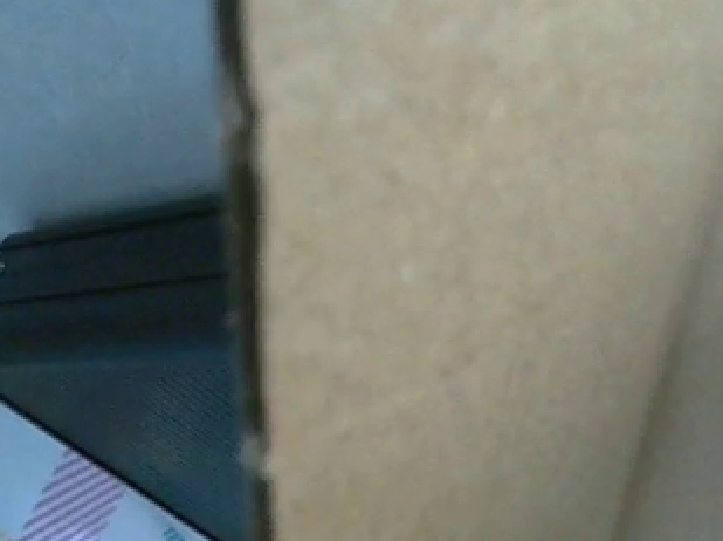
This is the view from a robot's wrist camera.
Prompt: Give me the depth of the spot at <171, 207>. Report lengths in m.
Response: around 0.33 m

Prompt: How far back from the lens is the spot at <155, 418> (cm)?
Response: around 34 cm

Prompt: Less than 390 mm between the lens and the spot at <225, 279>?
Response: yes

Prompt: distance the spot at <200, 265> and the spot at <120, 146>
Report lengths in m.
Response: around 0.06 m

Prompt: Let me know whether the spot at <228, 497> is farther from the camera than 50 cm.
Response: no

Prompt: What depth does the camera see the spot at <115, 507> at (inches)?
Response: around 25 in

